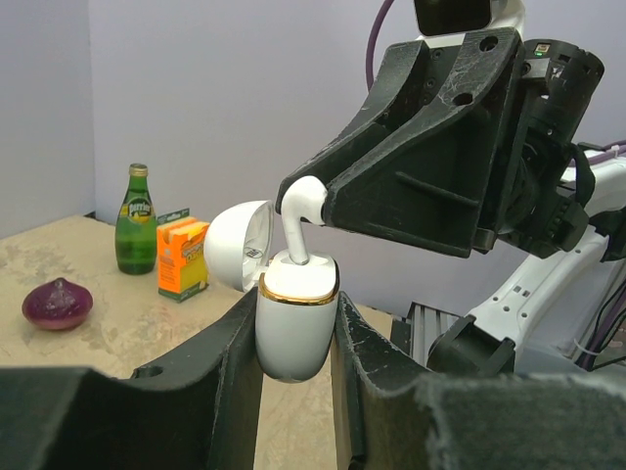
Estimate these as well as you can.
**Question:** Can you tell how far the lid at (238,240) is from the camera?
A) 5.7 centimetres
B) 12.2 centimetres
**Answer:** B

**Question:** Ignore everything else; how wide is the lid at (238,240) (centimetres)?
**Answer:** 2.3 centimetres

